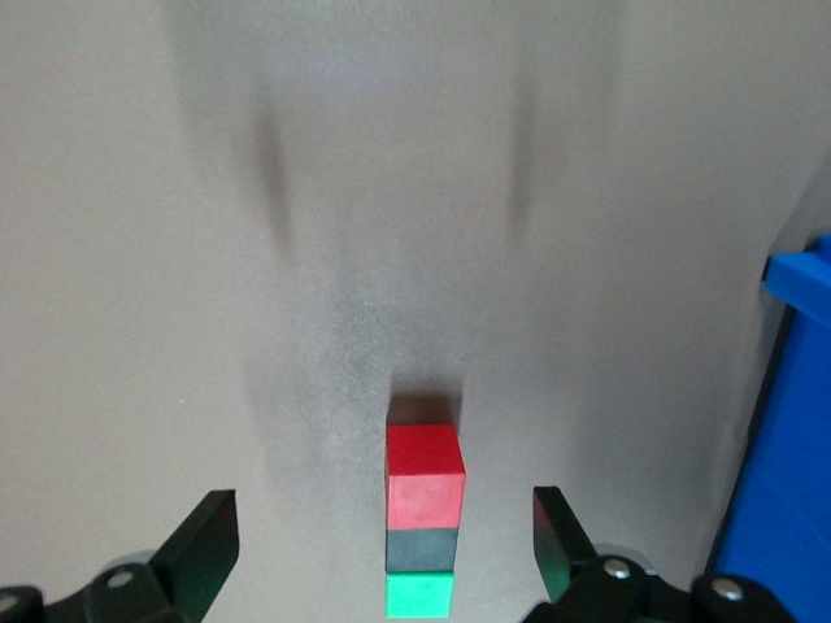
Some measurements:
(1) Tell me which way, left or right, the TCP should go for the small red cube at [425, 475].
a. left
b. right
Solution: b
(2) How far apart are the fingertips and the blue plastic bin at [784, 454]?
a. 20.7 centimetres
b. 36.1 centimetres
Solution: a
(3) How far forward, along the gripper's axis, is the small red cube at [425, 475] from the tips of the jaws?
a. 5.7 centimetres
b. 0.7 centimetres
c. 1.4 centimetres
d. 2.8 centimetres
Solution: a
